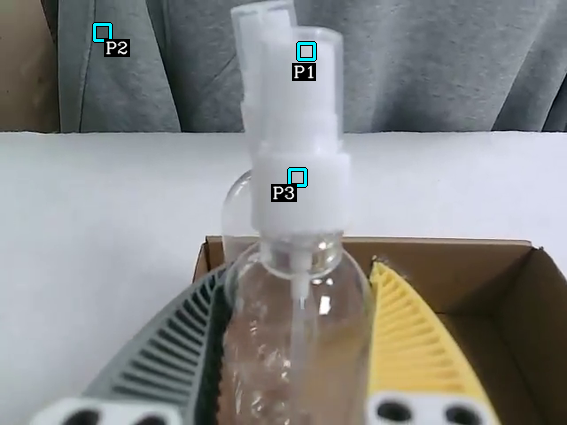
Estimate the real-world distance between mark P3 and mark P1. 29 millimeters
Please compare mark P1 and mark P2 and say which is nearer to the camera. mark P1
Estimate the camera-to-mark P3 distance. 97 millimeters
